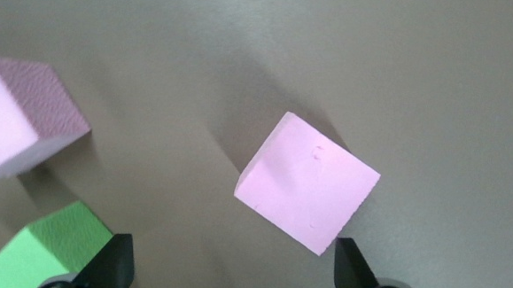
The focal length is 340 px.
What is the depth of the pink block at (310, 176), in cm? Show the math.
Actual span ≈ 5.9 cm
Endpoints: (276, 224), (334, 143)
Span in the image = √((334 − 276)² + (224 − 143)²) = 100 px
Distance = focal length × actual span ÷ span in the image = 340 × 5.9 ÷ 100 = 20.1 cm
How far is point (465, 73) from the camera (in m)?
0.249
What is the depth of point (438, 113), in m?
0.252
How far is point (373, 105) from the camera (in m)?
0.254
